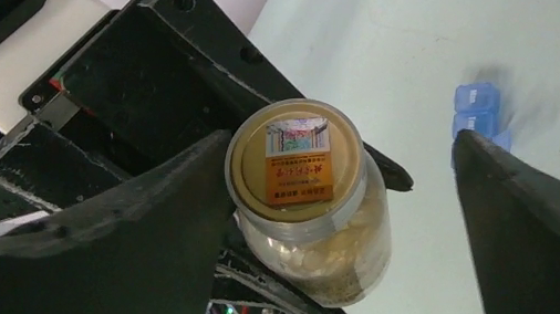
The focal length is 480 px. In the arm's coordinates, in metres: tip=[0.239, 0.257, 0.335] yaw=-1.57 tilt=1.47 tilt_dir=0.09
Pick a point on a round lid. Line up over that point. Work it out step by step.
Round lid: pixel (294, 161)
Going straight down, the gripper lands at: (344, 140)
Error right in the image ≈ -0.002 m
Error up in the image ≈ -0.012 m
Image right, in the arm's axes = (cos(yaw), sin(yaw)) = (cos(-1.57), sin(-1.57)) = (0.001, -1.000)
Image up, in the arm's axes = (-sin(yaw), cos(yaw)) = (1.000, 0.001)
Move = error right × image right + error up × image up = -0.002 × (0.001, -1.000) + (-0.012) × (1.000, 0.001) = (-0.012, 0.002) m
Target = tip + move = (0.239, 0.257) + (-0.012, 0.002) = (0.227, 0.259) m
Distance to move = √((-0.012)² + 0.002²) = 0.012 m
Lined up already (within 0.02 m)? 0.012 < 0.02, so yes
